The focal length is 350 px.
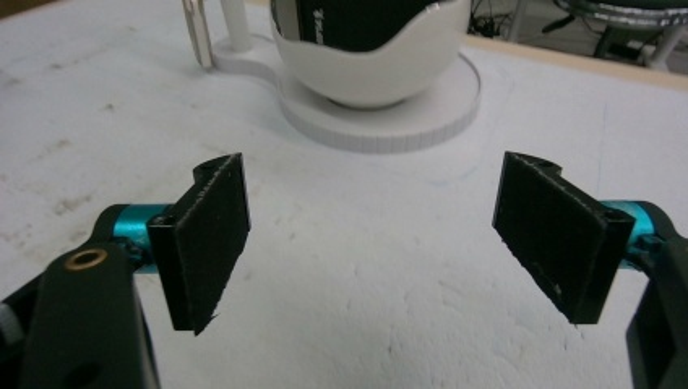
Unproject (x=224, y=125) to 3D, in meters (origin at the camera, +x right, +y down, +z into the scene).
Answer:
(-0.093, -0.053, 0.275)

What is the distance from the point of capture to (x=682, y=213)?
0.204 m

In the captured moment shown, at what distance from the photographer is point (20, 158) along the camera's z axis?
0.843 feet

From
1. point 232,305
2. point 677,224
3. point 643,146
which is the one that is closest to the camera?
point 232,305

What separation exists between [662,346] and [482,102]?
253 millimetres

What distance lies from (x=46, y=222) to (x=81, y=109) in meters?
0.134

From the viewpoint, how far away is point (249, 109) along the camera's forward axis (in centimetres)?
28.9

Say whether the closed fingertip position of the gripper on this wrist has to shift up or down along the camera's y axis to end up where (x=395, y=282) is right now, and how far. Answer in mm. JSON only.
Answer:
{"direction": "down", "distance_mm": 38}

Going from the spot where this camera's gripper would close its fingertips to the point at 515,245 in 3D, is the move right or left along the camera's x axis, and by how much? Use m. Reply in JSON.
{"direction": "right", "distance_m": 0.042}

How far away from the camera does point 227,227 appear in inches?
3.67

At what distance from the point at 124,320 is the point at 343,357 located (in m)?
0.121

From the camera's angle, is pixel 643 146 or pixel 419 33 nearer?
pixel 419 33

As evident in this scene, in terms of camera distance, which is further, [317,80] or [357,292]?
[317,80]

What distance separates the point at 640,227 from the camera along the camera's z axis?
0.260 feet

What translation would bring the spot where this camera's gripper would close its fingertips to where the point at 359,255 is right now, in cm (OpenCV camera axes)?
(0.0, 2.7, 7.8)

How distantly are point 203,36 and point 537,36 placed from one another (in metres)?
1.902

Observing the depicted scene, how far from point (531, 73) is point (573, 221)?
0.288 meters

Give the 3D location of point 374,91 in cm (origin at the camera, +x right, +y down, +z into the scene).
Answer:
(2.0, -6.7, 22.9)

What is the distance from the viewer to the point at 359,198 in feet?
0.718

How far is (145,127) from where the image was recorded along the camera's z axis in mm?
277

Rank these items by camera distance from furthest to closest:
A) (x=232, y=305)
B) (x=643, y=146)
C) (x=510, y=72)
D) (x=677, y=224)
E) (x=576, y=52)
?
(x=576, y=52), (x=510, y=72), (x=643, y=146), (x=677, y=224), (x=232, y=305)

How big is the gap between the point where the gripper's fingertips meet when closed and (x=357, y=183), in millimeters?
116

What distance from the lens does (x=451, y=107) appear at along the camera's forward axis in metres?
0.262

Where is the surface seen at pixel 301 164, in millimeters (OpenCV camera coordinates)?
(-29, -20, 241)

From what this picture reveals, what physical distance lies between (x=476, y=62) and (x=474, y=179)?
163mm

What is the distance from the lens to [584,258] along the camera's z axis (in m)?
0.077

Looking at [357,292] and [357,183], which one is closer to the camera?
[357,292]
